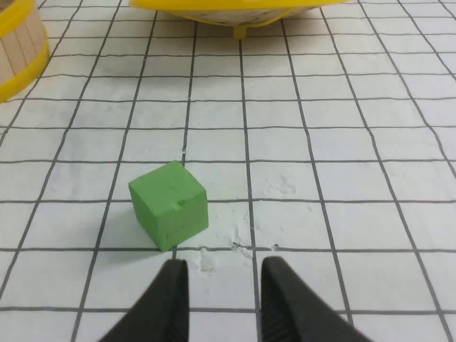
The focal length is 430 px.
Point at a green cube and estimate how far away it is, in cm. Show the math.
Position in the image: (169, 204)
Opposite edges: (151, 171), (190, 237)
Span in pixels = √((190 − 151)² + (237 − 171)²) = 77 px
Actual span ≈ 4.7 cm
Depth = focal length × actual span / span in pixels = 430 × 4.7 / 77 = 26.2 cm
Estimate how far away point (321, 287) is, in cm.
23.9
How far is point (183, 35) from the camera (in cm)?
45.7
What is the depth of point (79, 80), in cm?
40.0
